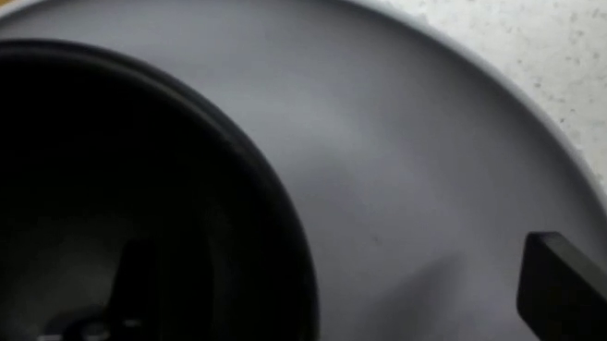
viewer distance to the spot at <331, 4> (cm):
18.7
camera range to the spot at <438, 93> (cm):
19.4
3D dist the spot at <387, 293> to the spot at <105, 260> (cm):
8.6
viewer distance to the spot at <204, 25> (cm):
18.8
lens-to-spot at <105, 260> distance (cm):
18.7
